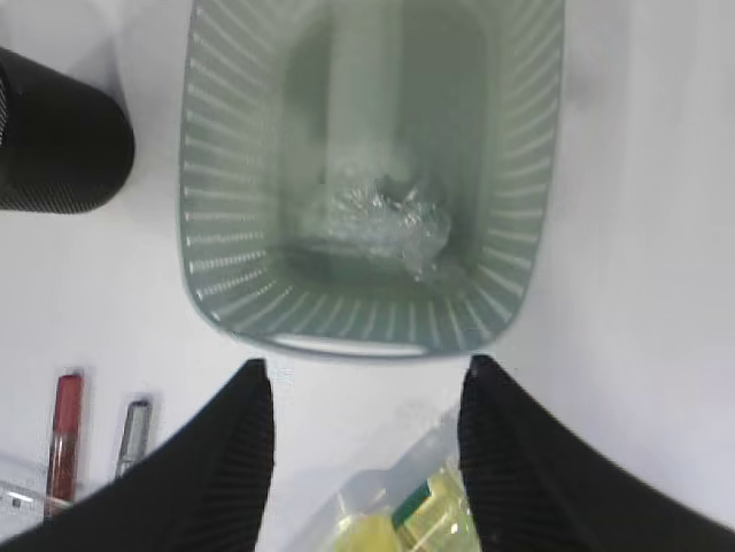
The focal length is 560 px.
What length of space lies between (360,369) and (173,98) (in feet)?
0.630

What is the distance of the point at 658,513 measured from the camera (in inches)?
2.60

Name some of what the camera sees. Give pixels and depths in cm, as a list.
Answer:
- crumpled plastic sheet (385,217): 27.8 cm

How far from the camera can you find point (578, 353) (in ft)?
1.029

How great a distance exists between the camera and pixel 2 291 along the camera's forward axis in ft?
1.149

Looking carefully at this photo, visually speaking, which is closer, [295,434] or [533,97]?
[533,97]

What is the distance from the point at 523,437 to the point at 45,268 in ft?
1.125

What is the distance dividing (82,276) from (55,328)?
0.119ft

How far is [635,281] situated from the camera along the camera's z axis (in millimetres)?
309

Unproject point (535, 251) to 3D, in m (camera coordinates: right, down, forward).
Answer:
(0.066, -0.001, 0.226)

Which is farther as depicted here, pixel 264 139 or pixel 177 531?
pixel 264 139

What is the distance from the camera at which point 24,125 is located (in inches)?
9.56

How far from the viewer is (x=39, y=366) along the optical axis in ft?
1.147

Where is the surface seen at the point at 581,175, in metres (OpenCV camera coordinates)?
(0.116, -0.043, 0.310)

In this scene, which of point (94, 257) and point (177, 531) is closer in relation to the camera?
point (177, 531)

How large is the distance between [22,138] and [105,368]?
0.157 meters

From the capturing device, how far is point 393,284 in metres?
0.317

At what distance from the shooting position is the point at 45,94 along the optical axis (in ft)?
0.851
